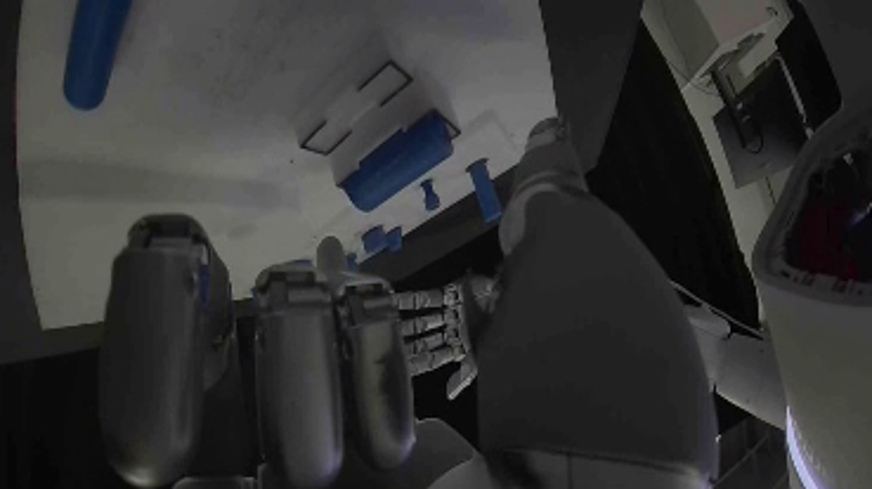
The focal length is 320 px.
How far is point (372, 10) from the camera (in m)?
0.11
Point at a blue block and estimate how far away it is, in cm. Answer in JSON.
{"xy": [426, 145], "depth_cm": 14.9}
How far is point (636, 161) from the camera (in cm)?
113.1
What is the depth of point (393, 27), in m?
0.12
